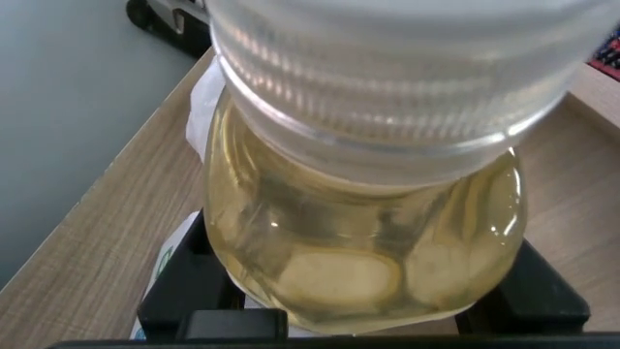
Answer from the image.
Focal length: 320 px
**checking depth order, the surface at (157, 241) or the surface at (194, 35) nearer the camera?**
the surface at (157, 241)

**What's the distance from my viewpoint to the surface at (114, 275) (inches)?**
7 in

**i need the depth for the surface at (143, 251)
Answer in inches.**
8 in

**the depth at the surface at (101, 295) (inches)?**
7 in

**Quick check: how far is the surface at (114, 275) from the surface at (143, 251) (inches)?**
1 in

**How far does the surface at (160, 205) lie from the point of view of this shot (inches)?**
9 in

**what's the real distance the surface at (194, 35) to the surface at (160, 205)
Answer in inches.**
56 in

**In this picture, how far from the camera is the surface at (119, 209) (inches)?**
8 in

